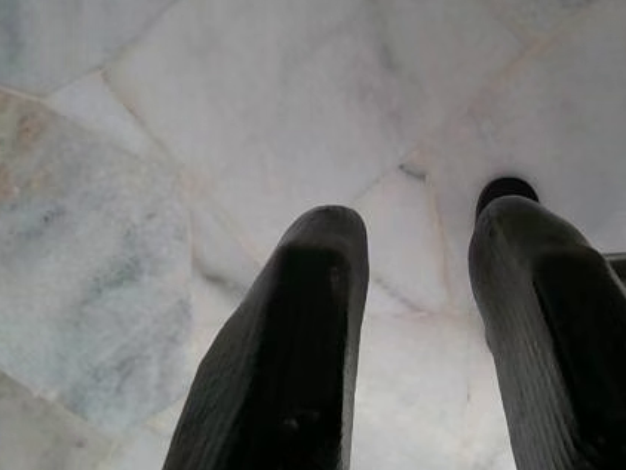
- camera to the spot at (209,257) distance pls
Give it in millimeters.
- About 731 millimeters.
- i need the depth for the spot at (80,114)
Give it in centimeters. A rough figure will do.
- About 76 centimeters.
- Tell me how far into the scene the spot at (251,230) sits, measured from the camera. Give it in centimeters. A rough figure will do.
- About 71 centimeters.
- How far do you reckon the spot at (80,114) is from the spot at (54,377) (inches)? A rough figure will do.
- About 13 inches.
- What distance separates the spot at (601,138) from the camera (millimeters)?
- About 611 millimeters.
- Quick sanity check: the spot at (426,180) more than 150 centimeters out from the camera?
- Nope.
